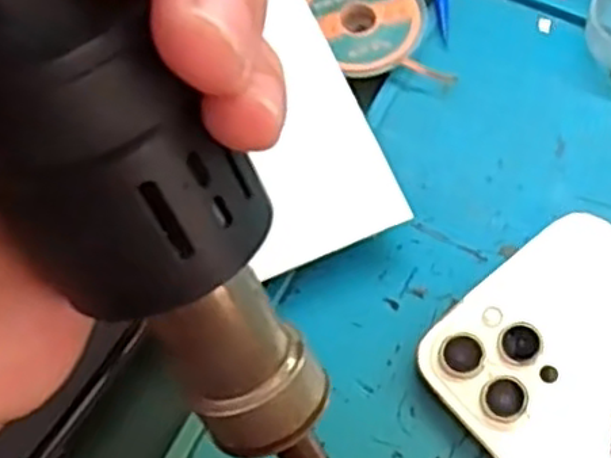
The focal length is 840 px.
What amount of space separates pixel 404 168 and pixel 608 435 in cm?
10.9

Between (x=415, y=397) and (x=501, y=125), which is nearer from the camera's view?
(x=415, y=397)

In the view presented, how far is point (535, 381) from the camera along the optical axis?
9.22 inches

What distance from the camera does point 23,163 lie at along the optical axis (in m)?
0.13

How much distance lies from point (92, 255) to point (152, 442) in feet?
0.42

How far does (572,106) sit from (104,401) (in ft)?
0.59

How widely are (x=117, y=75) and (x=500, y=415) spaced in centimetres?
15.3

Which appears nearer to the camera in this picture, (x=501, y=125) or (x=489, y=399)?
(x=489, y=399)

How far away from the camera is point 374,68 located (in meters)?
0.29

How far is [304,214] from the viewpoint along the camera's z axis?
0.832ft

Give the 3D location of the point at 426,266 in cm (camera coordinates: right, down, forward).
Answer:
(3.8, 1.2, 26.5)

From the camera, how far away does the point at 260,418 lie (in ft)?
0.55

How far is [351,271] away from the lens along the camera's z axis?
266 mm

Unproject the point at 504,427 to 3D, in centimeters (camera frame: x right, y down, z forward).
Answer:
(5.7, 5.7, 23.1)

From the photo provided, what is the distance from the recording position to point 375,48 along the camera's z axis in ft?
0.96

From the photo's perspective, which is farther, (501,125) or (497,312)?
(501,125)

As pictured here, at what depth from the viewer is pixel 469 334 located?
24.3 centimetres

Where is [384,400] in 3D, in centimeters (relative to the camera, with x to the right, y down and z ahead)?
(2.3, 5.1, 24.8)

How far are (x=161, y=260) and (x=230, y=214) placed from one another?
0.043ft

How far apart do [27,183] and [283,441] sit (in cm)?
7.2

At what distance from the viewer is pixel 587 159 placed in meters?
0.28
